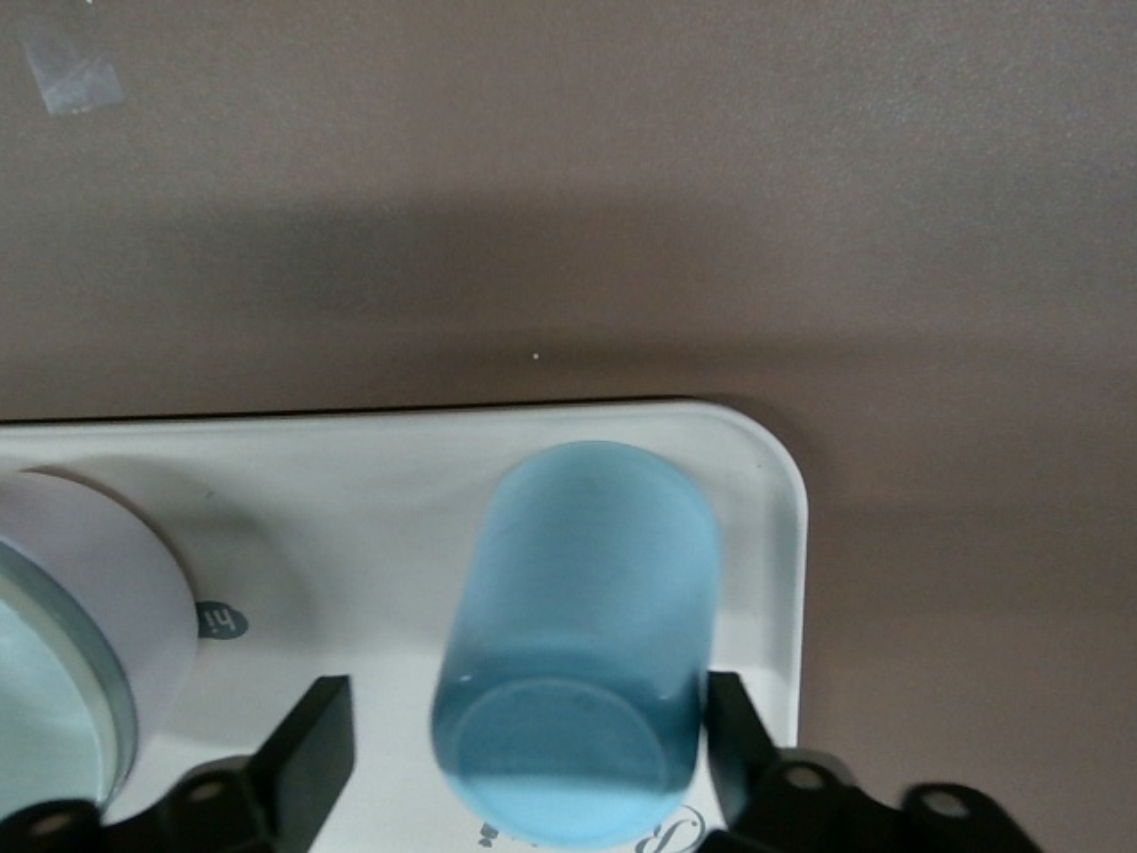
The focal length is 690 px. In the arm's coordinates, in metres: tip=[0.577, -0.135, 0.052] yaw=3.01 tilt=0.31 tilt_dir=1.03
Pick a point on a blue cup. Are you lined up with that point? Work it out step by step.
Blue cup: pixel (565, 715)
Going straight down, the gripper lands at: (530, 694)
Gap right in the picture ≈ 0.012 m
Gap up in the picture ≈ 0.022 m, ignoring height (the point only appears below the landing spot because of the viewpoint)
Picture right, in the arm's axes = (cos(yaw), sin(yaw)) = (cos(3.01), sin(3.01)) = (-0.991, 0.131)
Picture up, in the arm's axes = (-sin(yaw), cos(yaw)) = (-0.131, -0.991)
Move = gap right × picture right + gap up × picture up = 0.012 × (-0.991, 0.131) + 0.022 × (-0.131, -0.991) = (-0.015, -0.020) m
New position = tip + move = (0.577, -0.135) + (-0.015, -0.020) = (0.562, -0.155) m
Length of the move = √((-0.015)² + (-0.020)²) = 0.025 m
Lined up (within 0.02 m)? 0.025 ≥ 0.02, so no
